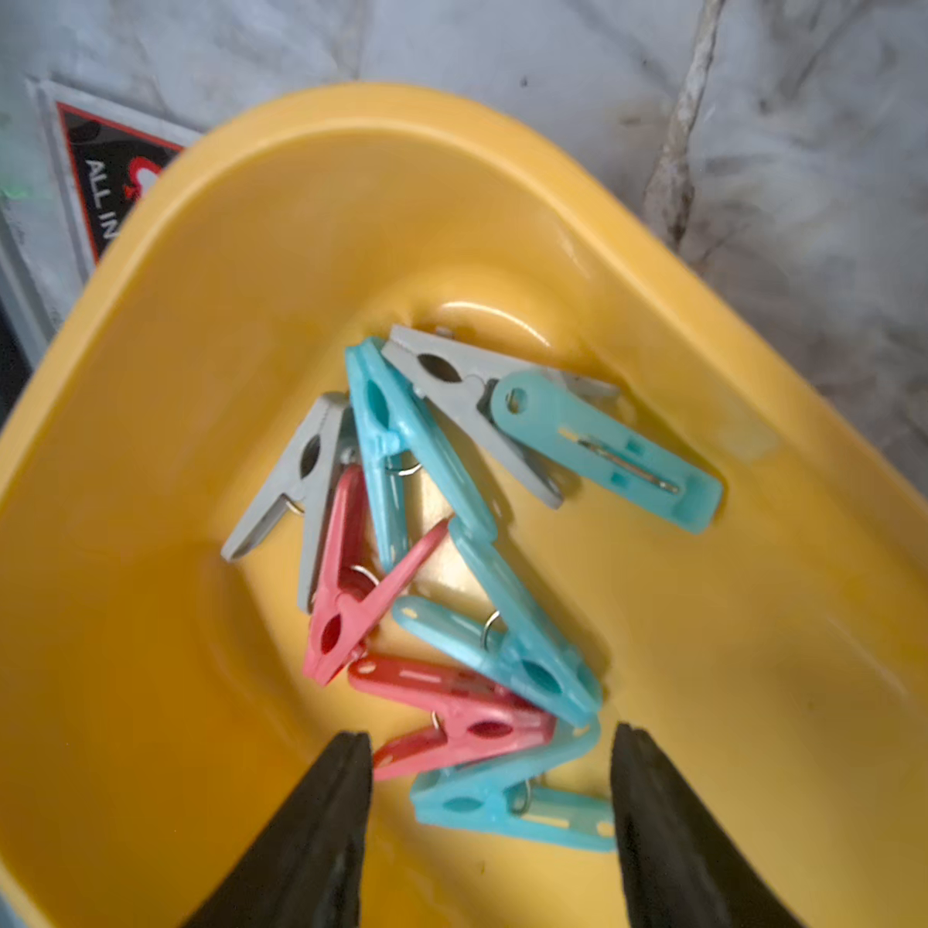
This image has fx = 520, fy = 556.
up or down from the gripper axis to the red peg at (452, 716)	Down.
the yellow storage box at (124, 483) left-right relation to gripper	Left.
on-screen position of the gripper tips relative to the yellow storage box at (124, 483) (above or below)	Below.
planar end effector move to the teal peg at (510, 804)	3 mm right and 49 mm down.
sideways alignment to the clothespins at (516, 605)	5 mm right.
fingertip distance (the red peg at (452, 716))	42 mm.
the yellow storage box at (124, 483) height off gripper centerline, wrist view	34 mm up.
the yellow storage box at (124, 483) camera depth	111 mm.
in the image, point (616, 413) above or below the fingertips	Above.
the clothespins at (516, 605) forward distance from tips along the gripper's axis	37 mm.
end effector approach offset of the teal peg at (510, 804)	22 mm.
